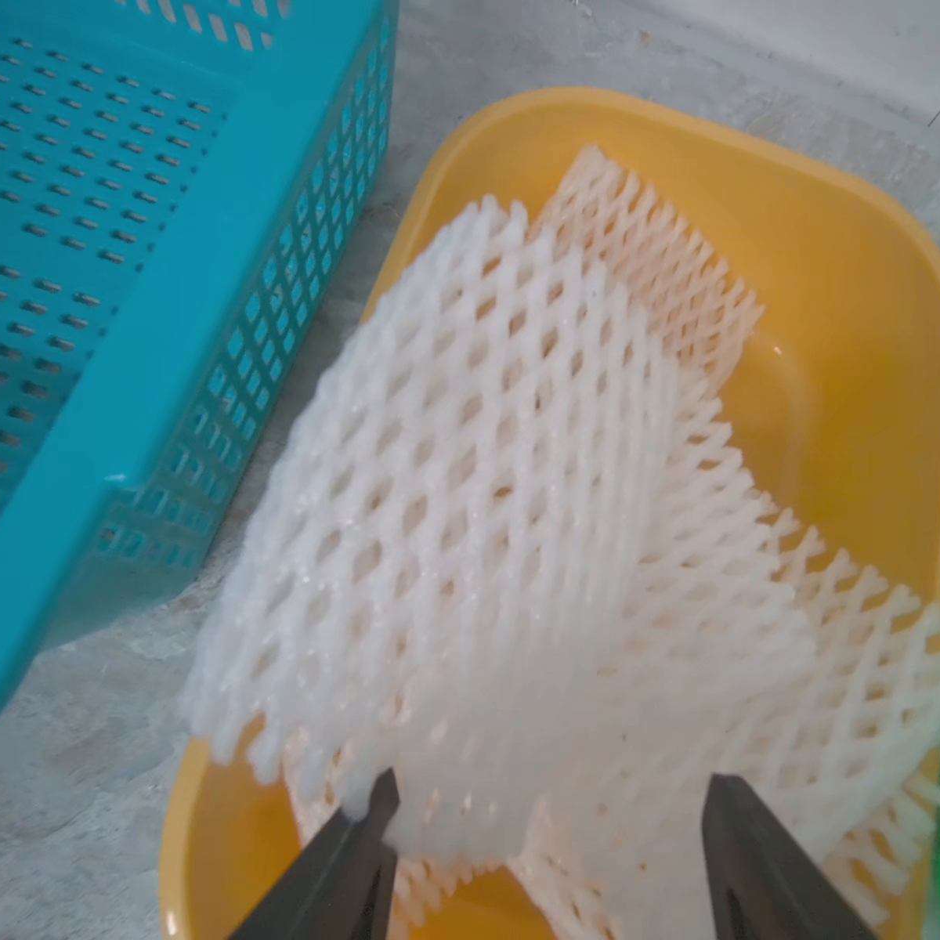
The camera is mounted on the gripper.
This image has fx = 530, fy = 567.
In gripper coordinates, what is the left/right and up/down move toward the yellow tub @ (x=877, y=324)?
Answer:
10.9 centimetres to the right, 5.8 centimetres up
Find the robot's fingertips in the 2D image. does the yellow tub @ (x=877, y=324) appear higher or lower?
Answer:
higher
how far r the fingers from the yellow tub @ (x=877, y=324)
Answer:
roughly 17.3 centimetres
